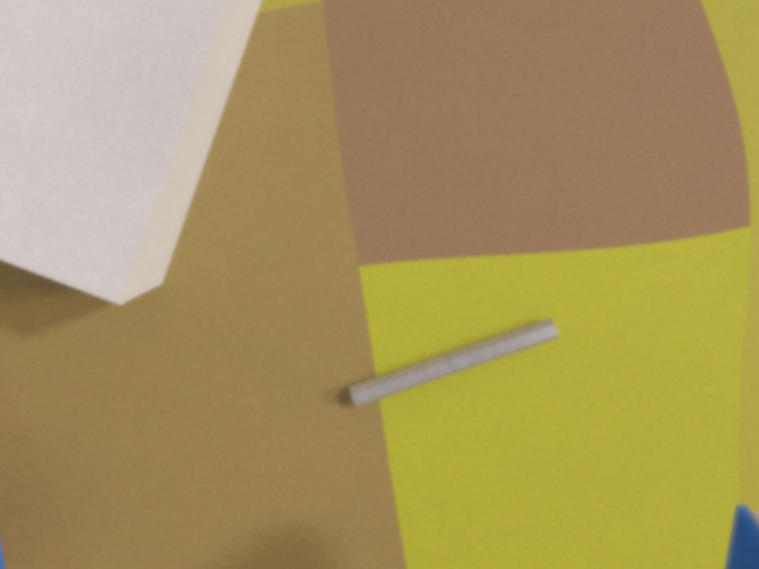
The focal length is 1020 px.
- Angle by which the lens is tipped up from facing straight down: 7 deg
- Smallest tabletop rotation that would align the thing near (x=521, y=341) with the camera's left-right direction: 20 deg
